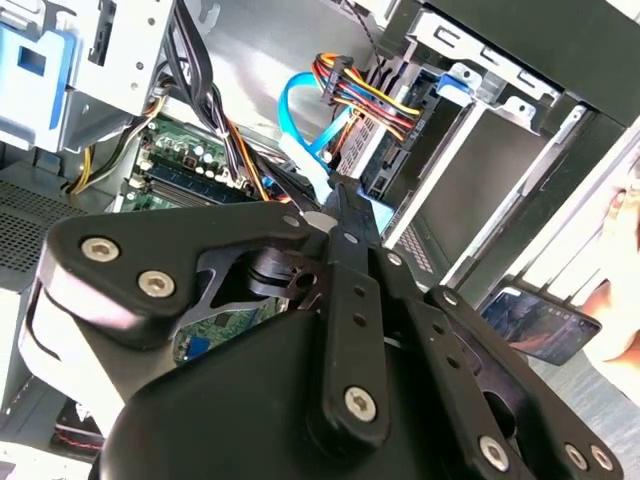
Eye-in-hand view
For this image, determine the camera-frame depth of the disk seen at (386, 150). 222 millimeters
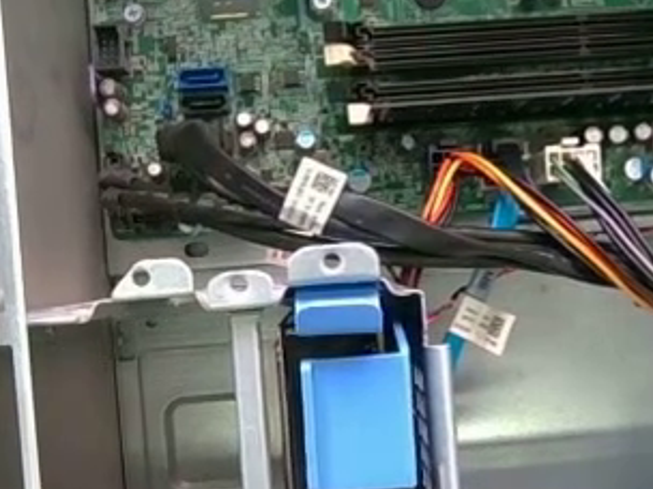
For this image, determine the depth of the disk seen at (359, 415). 160 millimeters
